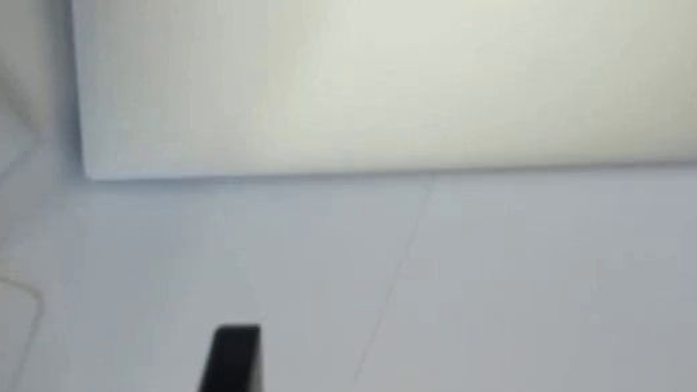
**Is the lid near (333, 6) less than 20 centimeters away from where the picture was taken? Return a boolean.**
false

